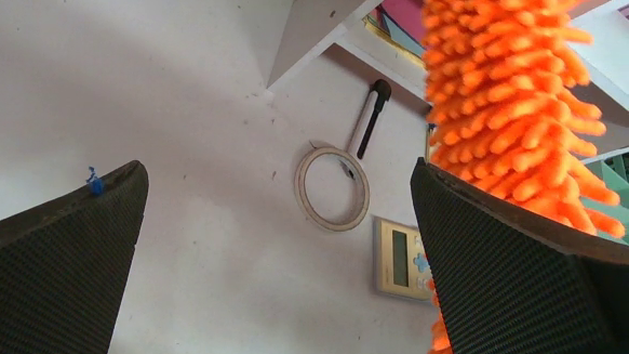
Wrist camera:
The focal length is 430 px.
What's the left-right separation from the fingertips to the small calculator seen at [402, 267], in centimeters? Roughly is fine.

right by 13 centimeters

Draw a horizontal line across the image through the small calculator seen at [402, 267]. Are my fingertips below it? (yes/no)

no

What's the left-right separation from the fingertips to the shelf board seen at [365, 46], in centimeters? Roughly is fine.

right by 8 centimeters

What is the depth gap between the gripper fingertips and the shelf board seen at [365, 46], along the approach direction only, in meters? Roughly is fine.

roughly 0.24 meters

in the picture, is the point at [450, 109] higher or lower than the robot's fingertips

higher

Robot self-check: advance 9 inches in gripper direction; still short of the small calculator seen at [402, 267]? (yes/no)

no

